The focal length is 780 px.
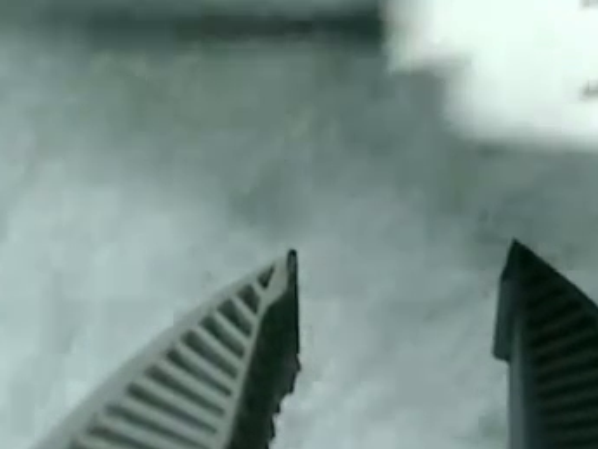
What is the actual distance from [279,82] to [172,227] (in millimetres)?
33

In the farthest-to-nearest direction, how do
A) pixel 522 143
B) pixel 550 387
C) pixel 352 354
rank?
pixel 352 354
pixel 522 143
pixel 550 387

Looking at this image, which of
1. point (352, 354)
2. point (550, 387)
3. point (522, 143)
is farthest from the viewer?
point (352, 354)

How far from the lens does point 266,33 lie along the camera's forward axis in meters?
0.122

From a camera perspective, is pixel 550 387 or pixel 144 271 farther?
pixel 144 271

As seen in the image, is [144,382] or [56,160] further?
[56,160]

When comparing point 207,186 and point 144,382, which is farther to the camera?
point 207,186

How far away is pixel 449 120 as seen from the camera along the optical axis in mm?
122

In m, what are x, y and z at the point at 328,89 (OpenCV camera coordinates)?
(0.005, -0.021, 0.123)

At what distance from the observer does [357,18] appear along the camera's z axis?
0.386ft

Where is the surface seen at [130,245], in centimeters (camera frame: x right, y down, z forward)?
(-2.9, 0.3, 14.1)

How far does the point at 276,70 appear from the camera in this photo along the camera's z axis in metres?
0.124

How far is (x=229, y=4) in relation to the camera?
12.1 centimetres

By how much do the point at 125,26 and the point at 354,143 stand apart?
40 mm

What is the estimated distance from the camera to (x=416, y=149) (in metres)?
0.125

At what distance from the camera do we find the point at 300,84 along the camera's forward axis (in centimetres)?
12.4

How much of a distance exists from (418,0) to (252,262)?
0.175 feet

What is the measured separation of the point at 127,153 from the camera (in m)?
0.134

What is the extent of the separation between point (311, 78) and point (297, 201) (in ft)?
0.070

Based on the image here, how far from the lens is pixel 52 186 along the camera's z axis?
0.140 meters

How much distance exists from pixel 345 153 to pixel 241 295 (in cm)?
2.9

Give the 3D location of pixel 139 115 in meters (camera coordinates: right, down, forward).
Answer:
(-0.026, -0.018, 0.131)
